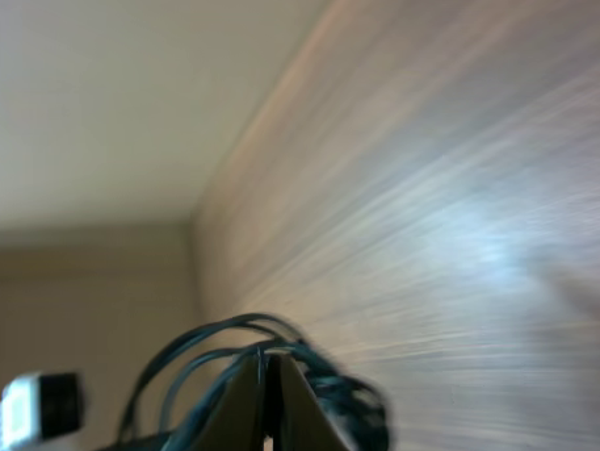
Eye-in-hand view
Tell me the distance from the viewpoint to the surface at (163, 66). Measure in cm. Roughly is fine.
53cm

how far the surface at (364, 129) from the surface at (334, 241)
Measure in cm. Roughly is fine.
13cm

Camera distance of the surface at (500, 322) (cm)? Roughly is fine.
32cm

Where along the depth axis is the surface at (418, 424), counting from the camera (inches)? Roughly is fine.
16in

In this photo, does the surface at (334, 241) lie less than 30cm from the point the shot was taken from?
nope

